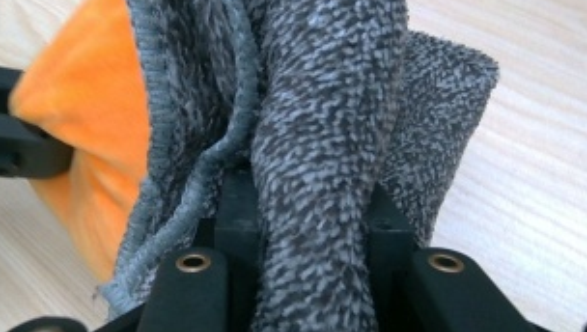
Would you say the grey cloth near (x=315, y=83) or the spot at pixel (x=526, y=163) is farther from the camera? -> The spot at pixel (x=526, y=163).
Which one's further back, the spot at pixel (x=553, y=60) or the spot at pixel (x=468, y=269)? -> The spot at pixel (x=553, y=60).
I'd like the distance from the camera to the spot at pixel (x=512, y=217). In millimeters, please. -> Roughly 204 millimetres.
Is distance camera to the spot at pixel (x=472, y=230) smaller than 150 millimetres? Answer yes or no. -> No.
Tell me if the spot at pixel (x=0, y=105) is beyond 69 millimetres from the camera. Answer yes or no. -> Yes.
distance the grey cloth near (x=315, y=83) and the spot at pixel (x=553, y=60)
In millimeters, please. -> Roughly 218 millimetres.
How far away from the viewer does the spot at pixel (x=441, y=87) sit (millimeters)? -> Roughly 122 millimetres.
Please estimate how far the spot at pixel (x=441, y=87) lies from the spot at pixel (x=472, y=230). In millimeters, please. -> Roughly 104 millimetres.
